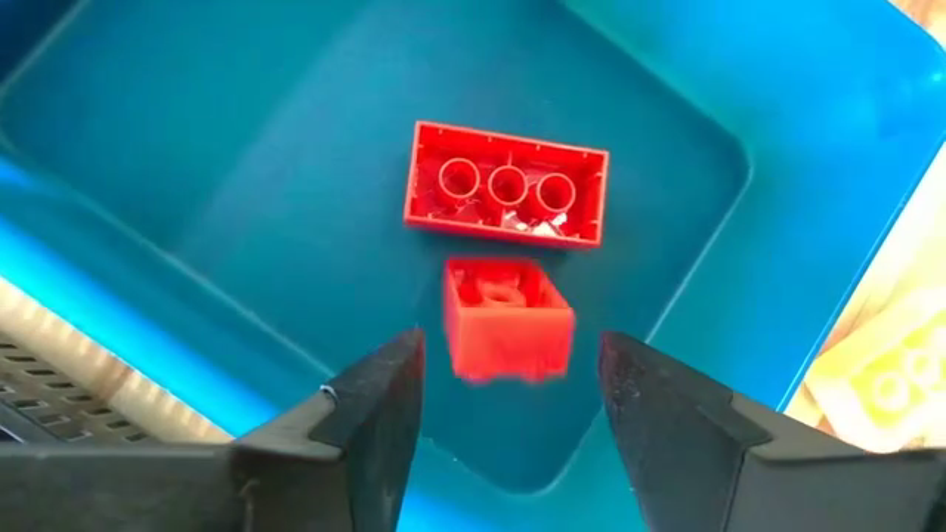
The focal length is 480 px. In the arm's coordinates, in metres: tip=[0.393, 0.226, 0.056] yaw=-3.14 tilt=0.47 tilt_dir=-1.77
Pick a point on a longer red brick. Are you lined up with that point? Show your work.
Longer red brick: at (507, 186)
Where the gripper would land: (507, 350)
Offset right in the image ≈ 0.006 m
Offset up in the image ≈ 0.053 m
Image right, in the arm's axes = (cos(yaw), sin(yaw)) = (cos(-3.14), sin(-3.14)) = (-1.000, -0.002)
Image up, in the arm's axes = (-sin(yaw), cos(yaw)) = (0.002, -1.000)
Move = offset right * image right + offset up * image up = 0.006 * (-1.000, -0.002) + 0.053 * (0.002, -1.000) = (-0.006, -0.053) m
New position = tip + move = (0.393, 0.226) + (-0.006, -0.053) = (0.387, 0.173) m
Length of the move = sqrt((-0.006)^2 + (-0.053)^2) = 0.053 m
Lined up (within 0.02 m)? 0.053 >= 0.02, so no
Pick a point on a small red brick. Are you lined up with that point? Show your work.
Small red brick: at (507, 319)
Where the gripper would land: (507, 350)
Offset right in the image ≈ 0.000 m
Offset up in the image ≈ 0.008 m
Image right, in the arm's axes = (cos(yaw), sin(yaw)) = (cos(-3.14), sin(-3.14)) = (-1.000, -0.002)
Image up, in the arm's axes = (-sin(yaw), cos(yaw)) = (0.002, -1.000)
Move = offset right * image right + offset up * image up = 0.000 * (-1.000, -0.002) + 0.008 * (0.002, -1.000) = (0.000, -0.008) m
New position = tip + move = (0.393, 0.226) + (0.000, -0.008) = (0.393, 0.218) m
Length of the move = sqrt(0.000^2 + (-0.008)^2) = 0.008 m
Lined up (within 0.02 m)? 0.008 < 0.02, so yes
